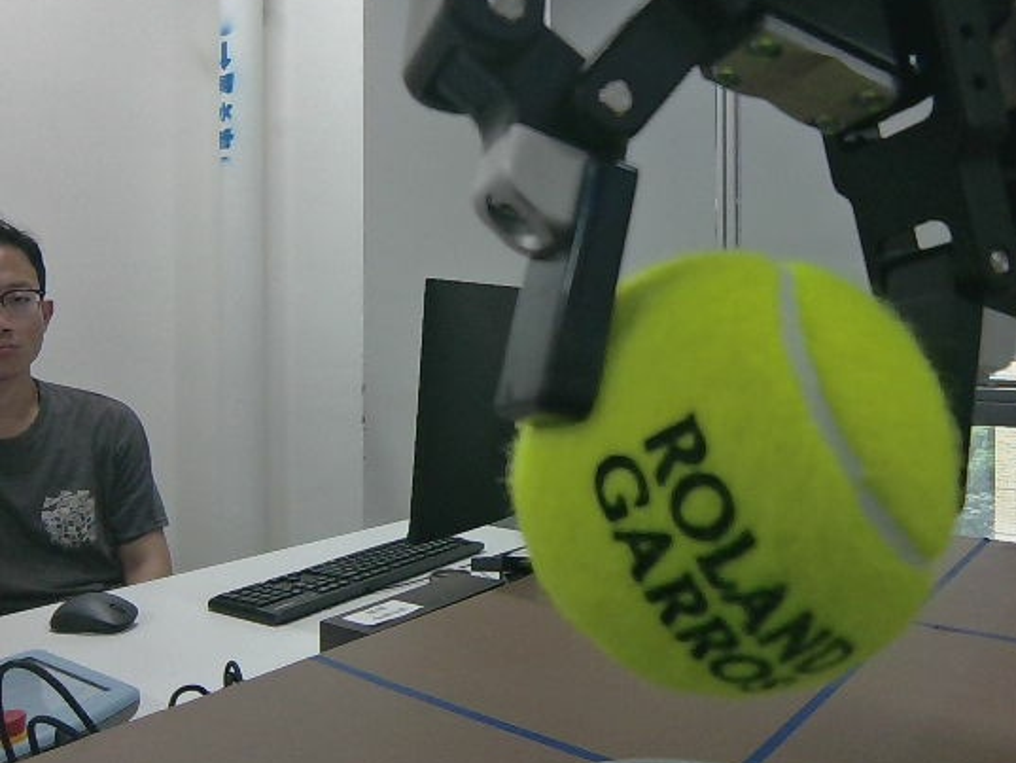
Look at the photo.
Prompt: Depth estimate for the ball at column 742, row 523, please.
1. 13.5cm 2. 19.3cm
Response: 1

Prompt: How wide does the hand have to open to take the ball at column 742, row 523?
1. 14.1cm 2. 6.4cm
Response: 2

